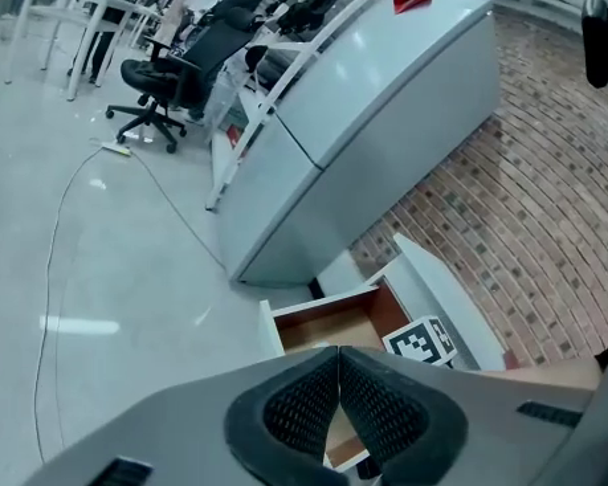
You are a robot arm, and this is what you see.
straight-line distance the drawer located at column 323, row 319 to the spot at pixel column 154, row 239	918mm
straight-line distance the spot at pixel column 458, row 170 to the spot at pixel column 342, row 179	657mm
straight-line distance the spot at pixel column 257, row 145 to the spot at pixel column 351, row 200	552mm
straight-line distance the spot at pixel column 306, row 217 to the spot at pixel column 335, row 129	359mm
